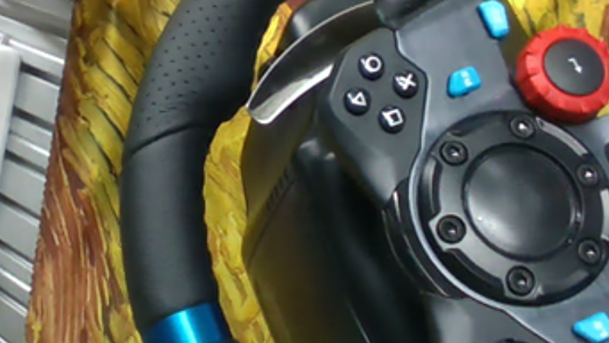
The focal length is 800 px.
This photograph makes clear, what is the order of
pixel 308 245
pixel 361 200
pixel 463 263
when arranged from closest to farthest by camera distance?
pixel 463 263
pixel 361 200
pixel 308 245

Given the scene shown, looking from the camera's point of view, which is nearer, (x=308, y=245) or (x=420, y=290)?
(x=420, y=290)

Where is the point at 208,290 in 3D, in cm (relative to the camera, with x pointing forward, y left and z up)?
(24.9, 3.0, -3.7)

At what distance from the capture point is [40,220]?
64.1cm

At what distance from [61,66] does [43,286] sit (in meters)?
0.183

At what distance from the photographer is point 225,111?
27.4 centimetres

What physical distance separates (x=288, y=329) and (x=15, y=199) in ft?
1.182

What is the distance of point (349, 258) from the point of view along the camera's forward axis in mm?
332

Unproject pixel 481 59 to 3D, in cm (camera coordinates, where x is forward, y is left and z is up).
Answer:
(30.5, -6.5, 4.1)

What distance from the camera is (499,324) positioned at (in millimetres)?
280

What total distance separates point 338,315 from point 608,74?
0.472 ft

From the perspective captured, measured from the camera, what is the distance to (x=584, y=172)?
0.297m

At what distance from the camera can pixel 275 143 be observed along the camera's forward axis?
1.276 ft

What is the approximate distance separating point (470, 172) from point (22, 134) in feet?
1.591

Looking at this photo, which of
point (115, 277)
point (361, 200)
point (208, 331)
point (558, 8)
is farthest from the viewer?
point (115, 277)

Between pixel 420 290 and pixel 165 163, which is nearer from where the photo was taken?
pixel 165 163

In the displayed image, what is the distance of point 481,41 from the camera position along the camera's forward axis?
1.005 ft

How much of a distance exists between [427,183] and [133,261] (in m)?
0.106

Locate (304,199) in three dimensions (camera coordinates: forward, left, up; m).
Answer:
(0.353, 0.000, -0.012)

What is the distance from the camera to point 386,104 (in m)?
0.294

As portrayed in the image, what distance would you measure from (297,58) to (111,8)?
0.289 meters

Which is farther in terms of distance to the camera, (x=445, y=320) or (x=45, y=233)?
(x=45, y=233)

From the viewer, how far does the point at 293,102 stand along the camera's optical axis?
327mm
